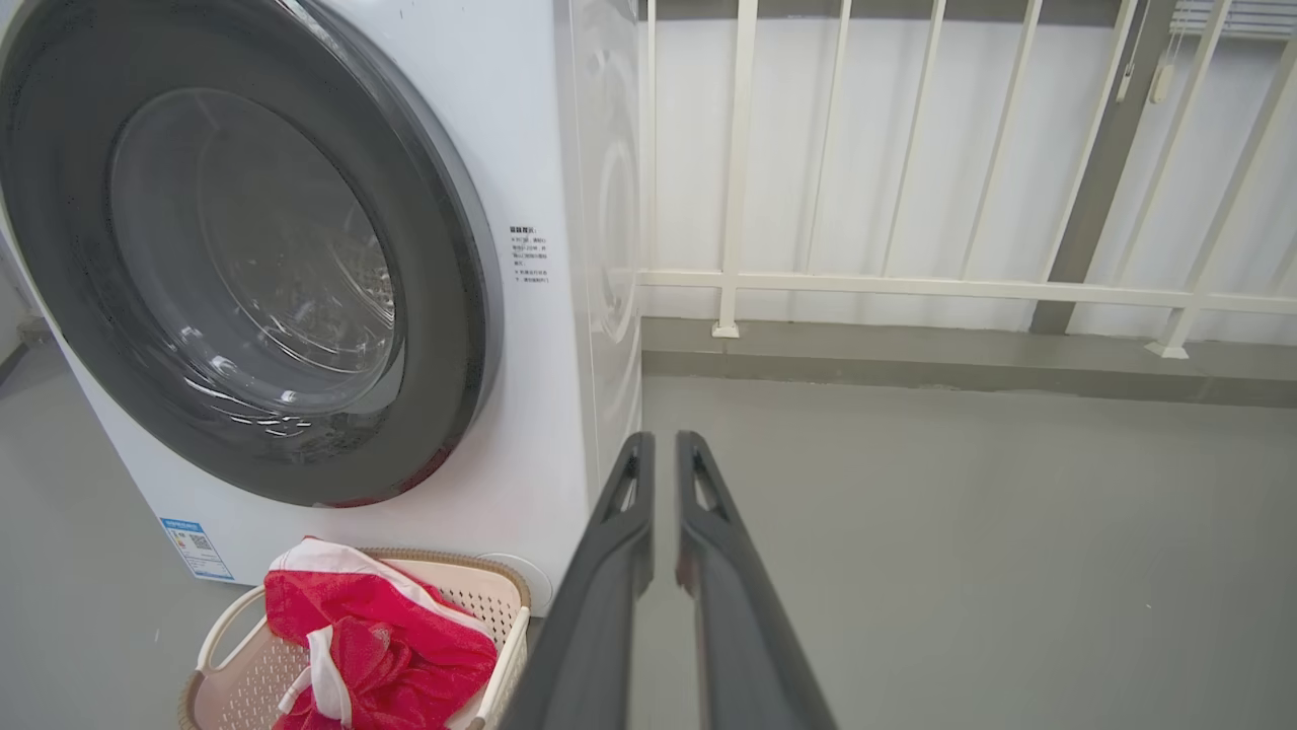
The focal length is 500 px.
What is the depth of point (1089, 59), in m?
1.143
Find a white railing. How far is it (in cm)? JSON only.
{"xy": [1187, 300], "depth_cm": 119.9}
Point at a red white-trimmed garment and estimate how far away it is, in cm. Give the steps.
Position in the image: (402, 650)
Edge pixels: (275, 633), (488, 633)
Size in the image = 488 - 275 = 213 px
Physical size ≈ 23.1 cm
Distance from the camera = focal length × physical size / size in the image = 500 × 23.1 / 213 = 54.2 cm
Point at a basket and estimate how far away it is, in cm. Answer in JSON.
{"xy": [236, 687], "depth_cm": 49.4}
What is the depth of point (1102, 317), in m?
1.392
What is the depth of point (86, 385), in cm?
56.3
